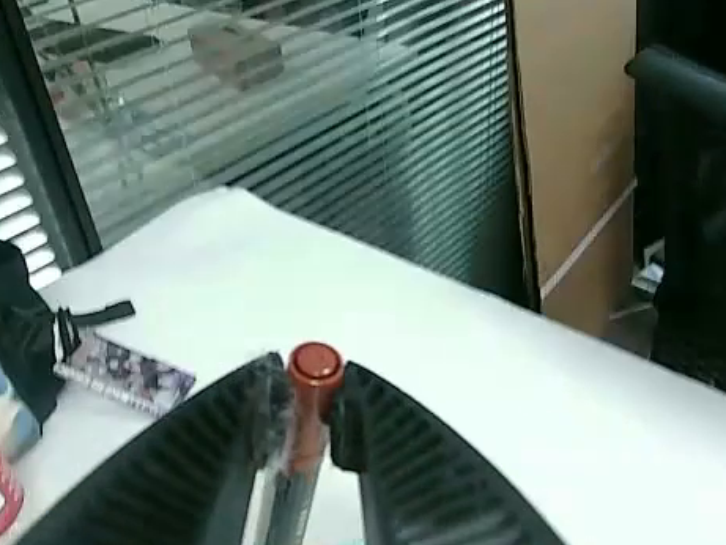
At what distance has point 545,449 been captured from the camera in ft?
1.668

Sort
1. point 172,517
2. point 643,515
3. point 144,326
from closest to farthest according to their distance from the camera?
point 172,517, point 643,515, point 144,326

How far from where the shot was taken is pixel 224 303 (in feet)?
2.162

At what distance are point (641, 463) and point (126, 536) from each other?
471 mm

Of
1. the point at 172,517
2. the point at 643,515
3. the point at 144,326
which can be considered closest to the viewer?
the point at 172,517

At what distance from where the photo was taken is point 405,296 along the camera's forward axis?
646 mm

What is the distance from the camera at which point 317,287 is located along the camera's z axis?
2.183 feet

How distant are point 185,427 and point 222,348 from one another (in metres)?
0.512

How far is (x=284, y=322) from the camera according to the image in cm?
63.0

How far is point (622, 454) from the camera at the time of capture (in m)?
0.501

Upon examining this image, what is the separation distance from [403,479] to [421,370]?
18.76 inches

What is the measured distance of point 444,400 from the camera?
0.547m

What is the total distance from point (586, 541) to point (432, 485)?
15.66 inches

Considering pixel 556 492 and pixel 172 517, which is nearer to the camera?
pixel 172 517

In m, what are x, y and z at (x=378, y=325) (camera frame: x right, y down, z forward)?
(0.013, 0.045, 0.618)

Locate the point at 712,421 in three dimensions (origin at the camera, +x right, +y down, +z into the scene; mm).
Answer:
(240, 102, 518)

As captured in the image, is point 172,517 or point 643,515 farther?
point 643,515

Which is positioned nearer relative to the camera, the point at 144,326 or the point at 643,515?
the point at 643,515

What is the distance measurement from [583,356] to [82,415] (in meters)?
0.395

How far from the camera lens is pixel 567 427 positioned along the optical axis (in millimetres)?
522

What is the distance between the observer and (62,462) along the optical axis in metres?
0.520

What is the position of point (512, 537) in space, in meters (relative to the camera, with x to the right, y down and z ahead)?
(0.018, 0.032, 0.090)

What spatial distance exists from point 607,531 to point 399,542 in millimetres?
414
